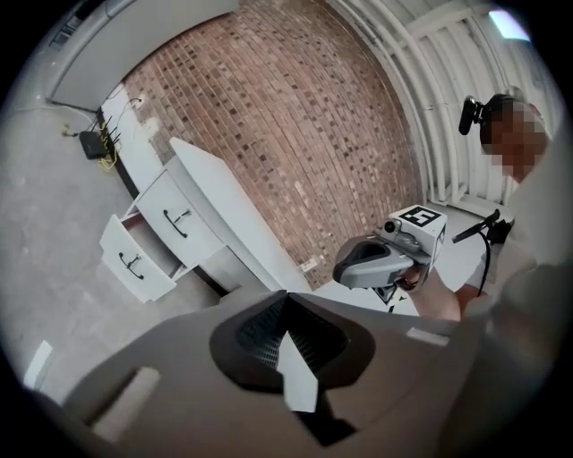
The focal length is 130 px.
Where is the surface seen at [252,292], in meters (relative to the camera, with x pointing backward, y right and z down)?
(-0.947, -0.250, 0.493)

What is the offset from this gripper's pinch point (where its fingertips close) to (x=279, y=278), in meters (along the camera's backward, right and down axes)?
(-0.415, -0.034, 0.156)

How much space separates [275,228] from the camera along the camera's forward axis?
104.1cm

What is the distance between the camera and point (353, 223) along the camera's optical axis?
116.9cm

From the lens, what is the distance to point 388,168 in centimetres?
105.8

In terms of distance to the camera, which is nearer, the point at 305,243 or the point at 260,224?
the point at 260,224

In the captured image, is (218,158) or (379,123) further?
(379,123)

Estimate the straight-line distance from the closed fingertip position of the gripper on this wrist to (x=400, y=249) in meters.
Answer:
0.161

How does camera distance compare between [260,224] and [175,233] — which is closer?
[175,233]

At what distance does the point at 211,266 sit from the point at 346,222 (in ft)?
3.936

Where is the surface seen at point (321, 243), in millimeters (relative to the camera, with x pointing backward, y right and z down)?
(-1173, 317, 151)

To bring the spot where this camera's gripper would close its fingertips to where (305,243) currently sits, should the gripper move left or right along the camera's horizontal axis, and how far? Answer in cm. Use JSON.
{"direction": "right", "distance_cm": 15.9}

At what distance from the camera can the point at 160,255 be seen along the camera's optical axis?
0.425 meters

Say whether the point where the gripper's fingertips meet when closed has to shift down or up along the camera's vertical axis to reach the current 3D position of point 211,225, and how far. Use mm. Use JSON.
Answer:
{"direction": "up", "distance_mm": 56}

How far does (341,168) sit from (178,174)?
3.434ft

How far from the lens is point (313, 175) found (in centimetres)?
95.9

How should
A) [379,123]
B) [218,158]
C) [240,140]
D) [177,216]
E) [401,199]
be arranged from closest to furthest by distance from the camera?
1. [177,216]
2. [218,158]
3. [240,140]
4. [379,123]
5. [401,199]

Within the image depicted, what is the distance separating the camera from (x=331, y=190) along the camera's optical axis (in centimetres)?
102.6

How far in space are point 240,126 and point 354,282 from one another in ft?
3.366

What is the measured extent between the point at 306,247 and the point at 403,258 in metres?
1.024

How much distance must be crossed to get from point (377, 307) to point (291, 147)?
1440 millimetres

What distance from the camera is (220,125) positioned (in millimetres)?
722

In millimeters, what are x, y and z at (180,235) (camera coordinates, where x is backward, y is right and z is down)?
(-395, -362, 31)

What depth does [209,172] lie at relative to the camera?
1.429 ft

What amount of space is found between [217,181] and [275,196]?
1.728ft

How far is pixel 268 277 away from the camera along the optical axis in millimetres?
481

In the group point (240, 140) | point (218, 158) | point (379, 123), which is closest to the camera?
point (218, 158)
